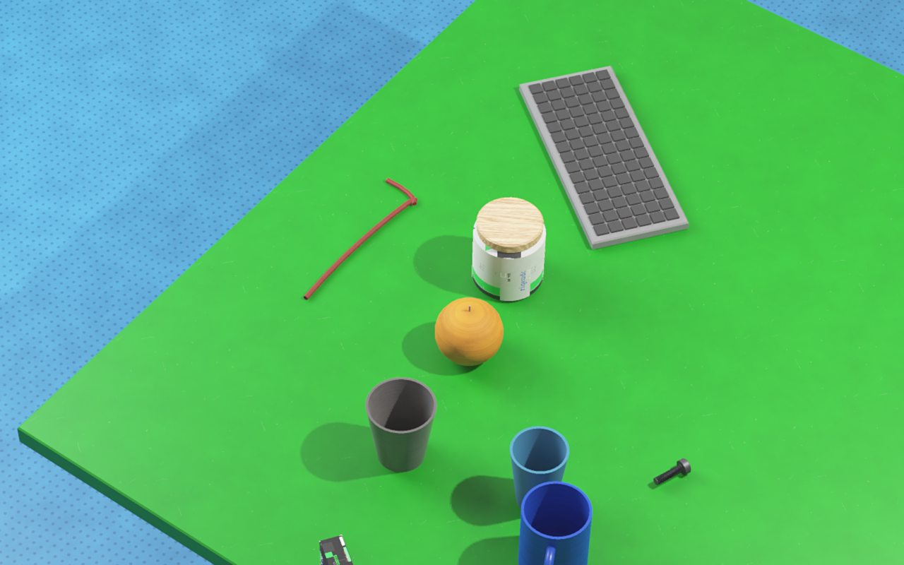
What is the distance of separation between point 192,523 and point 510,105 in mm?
788

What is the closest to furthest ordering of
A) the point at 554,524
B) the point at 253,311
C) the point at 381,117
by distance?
the point at 554,524, the point at 253,311, the point at 381,117

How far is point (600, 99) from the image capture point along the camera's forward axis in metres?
3.374

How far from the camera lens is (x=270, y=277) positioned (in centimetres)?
318.0

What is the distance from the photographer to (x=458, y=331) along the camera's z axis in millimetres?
3038

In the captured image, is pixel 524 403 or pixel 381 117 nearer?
pixel 524 403

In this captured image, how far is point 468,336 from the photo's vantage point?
3.036 metres

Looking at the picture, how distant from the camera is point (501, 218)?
3.110 m

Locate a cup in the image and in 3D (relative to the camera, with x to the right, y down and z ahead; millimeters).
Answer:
(400, 421), at (-61, 165, 3003)

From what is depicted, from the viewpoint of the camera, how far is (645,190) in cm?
326.7

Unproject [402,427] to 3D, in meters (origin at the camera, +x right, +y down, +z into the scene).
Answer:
(-0.059, 0.172, 3.009)

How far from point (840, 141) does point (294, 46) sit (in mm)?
1276

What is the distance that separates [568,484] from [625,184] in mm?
556

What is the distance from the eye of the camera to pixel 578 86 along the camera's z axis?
11.121 feet

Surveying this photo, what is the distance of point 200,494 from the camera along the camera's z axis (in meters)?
2.957

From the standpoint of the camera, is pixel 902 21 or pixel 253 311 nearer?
pixel 253 311

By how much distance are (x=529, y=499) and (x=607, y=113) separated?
2.298 feet

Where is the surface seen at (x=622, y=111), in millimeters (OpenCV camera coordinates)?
(226, -227, 3360)
